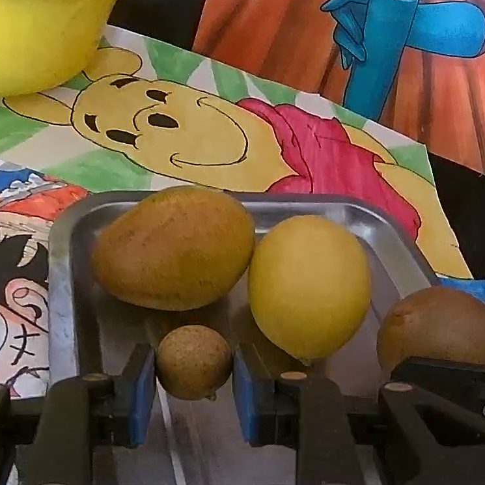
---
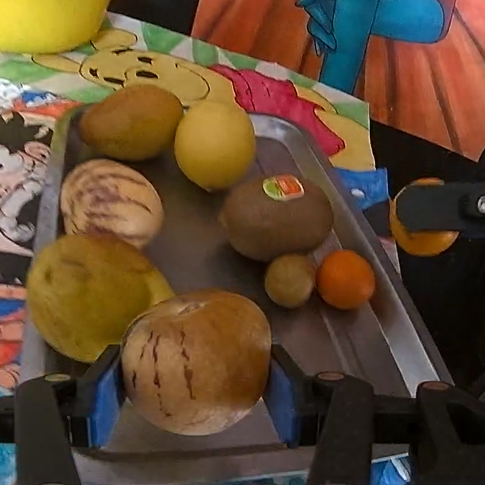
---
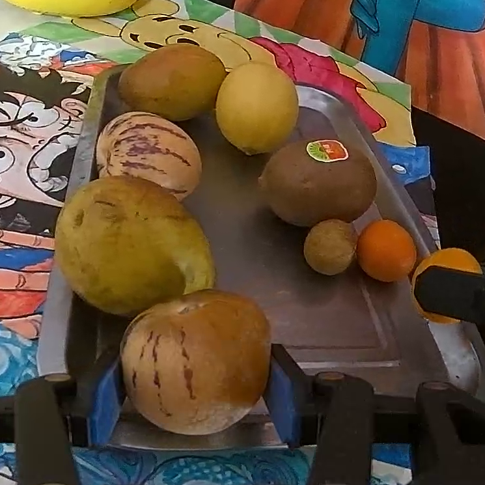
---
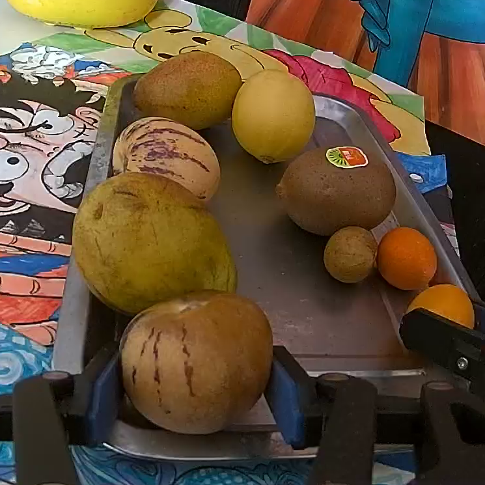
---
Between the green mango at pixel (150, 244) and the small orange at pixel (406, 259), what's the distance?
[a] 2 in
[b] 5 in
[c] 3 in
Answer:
b
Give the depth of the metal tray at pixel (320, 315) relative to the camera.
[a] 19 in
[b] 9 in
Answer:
b
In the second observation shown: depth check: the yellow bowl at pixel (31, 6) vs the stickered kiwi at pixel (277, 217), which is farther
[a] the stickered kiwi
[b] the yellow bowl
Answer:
b
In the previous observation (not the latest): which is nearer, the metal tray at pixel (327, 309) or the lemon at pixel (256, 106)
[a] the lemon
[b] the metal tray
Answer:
b
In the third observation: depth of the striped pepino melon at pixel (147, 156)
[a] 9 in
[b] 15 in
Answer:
a
